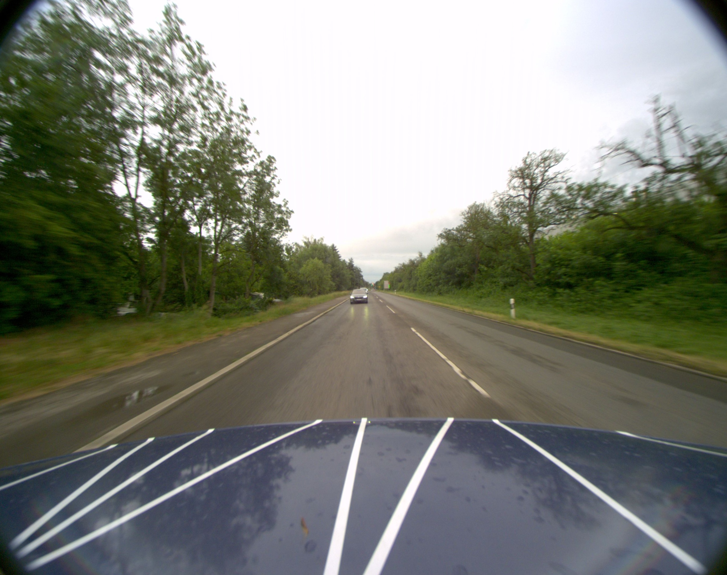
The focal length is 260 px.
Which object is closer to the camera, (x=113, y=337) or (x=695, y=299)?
(x=113, y=337)

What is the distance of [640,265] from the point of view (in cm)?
1135

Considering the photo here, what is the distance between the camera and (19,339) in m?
6.20

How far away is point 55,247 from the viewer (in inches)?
256

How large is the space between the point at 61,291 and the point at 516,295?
2320 cm

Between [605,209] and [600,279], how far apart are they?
184 inches

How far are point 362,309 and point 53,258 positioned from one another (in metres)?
14.7

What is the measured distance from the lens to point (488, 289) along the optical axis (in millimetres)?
24339

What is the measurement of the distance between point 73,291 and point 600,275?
66.6ft

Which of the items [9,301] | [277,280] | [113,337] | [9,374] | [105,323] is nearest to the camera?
[9,374]

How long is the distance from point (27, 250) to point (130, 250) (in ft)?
21.6

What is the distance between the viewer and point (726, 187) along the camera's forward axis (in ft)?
27.2

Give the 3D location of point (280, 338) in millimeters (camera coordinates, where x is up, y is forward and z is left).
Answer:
(-1602, 8545, 2817)

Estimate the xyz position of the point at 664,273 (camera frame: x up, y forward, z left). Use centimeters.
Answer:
(74, 1138, -1337)

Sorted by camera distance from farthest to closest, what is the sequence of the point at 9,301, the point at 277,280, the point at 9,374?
the point at 277,280
the point at 9,301
the point at 9,374

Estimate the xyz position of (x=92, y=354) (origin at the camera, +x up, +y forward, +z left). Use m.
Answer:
(-1.40, 5.63, 6.01)

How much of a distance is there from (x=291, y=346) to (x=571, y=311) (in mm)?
12533

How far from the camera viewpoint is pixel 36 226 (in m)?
5.57

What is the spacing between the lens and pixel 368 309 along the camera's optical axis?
19.2 metres

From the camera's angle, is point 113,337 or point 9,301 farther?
point 113,337

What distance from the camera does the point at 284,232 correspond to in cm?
2175

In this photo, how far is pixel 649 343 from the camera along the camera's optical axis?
23.4 feet

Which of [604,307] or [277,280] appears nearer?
[604,307]
